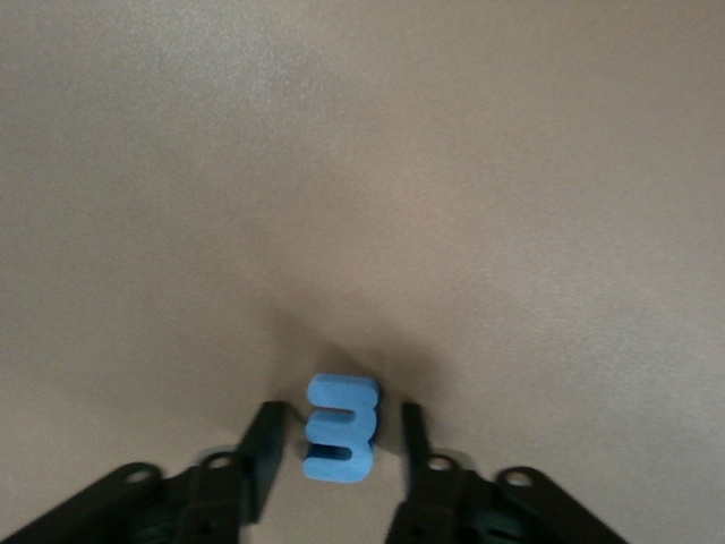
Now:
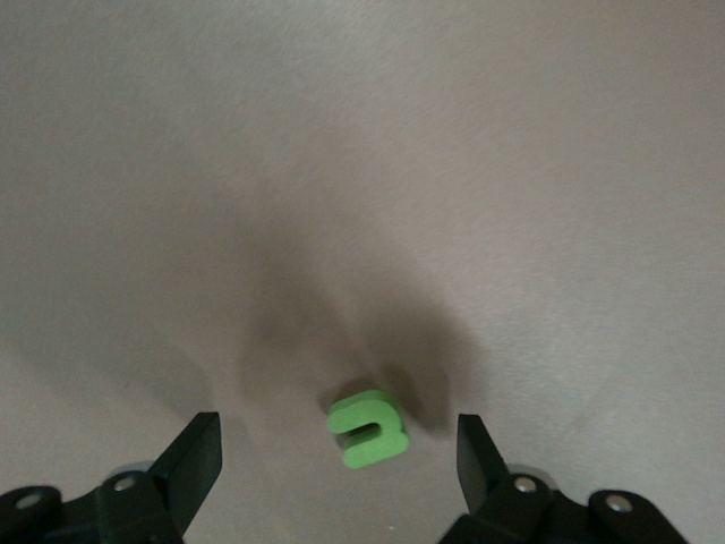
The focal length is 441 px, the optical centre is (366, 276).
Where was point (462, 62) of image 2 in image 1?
[157, 333]
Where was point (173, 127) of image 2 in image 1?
out of view
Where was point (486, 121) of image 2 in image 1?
[197, 374]
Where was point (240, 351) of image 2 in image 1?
out of view
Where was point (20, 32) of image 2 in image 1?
out of view
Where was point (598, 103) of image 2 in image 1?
[288, 329]
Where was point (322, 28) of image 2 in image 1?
[35, 342]
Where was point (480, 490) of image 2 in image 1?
on the gripper
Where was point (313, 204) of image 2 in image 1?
[85, 481]
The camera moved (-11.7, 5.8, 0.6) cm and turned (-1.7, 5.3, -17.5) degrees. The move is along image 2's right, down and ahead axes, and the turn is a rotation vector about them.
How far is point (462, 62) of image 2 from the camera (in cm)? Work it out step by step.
In image 1: (157, 333)
Lens distortion: small
Corrected for the turn = (157, 333) rotated by (1.7, -5.3, 17.5) degrees = (99, 247)
Parallax in x = 99 - 462 = -363 px
Pixels from centre = 99 - 366 = -267 px
Depth = (focal length * move right - pixels from centre * move ahead) / parallax = (441 * (-11.7) - (-267) * 0.6) / (-363) = (-5159.7 - (-160.2)) / (-363) = -4999.5 / (-363) = 13.8 cm
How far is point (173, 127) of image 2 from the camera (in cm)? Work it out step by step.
In image 1: out of view, so can't triangulate
Depth by eye ≈ 14.1 cm
